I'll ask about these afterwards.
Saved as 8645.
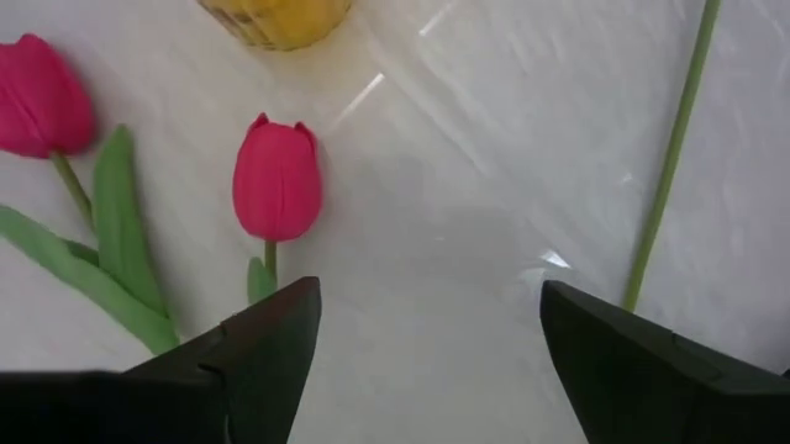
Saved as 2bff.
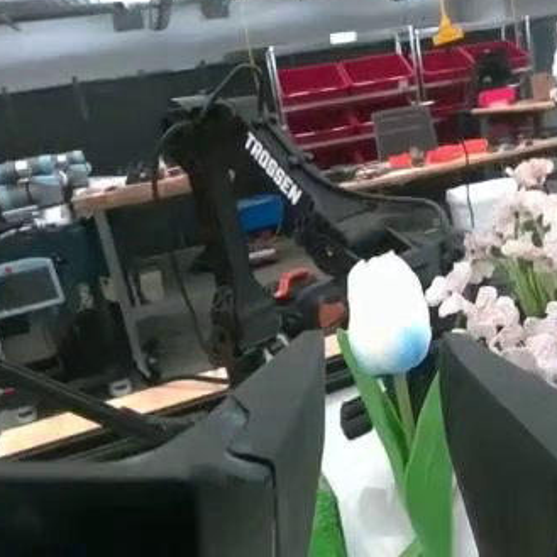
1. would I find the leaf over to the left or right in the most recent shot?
right
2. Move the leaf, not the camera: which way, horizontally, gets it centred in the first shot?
right
